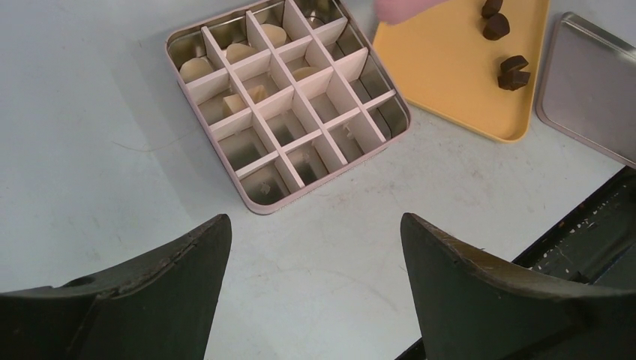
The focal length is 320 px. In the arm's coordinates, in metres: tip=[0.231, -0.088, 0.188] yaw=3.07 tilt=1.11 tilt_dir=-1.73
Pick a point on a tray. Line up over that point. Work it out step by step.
Tray: at (303, 142)
Spot straight below the gripper: (283, 238)
Gap right in the picture ≈ 0.012 m
Gap up in the picture ≈ 0.084 m
Picture right, in the arm's axes = (cos(yaw), sin(yaw)) = (cos(3.07), sin(3.07)) = (-0.997, 0.072)
Picture up, in the arm's axes = (-sin(yaw), cos(yaw)) = (-0.072, -0.997)
Move = gap right × picture right + gap up × picture up = 0.012 × (-0.997, 0.072) + 0.084 × (-0.072, -0.997) = (-0.018, -0.083) m
New position = tip + move = (0.231, -0.088) + (-0.018, -0.083) = (0.213, -0.171) m
Distance to move = √((-0.018)² + (-0.083)²) = 0.085 m
Lined up already (within 0.02 m)? 0.085 ≥ 0.02, so no
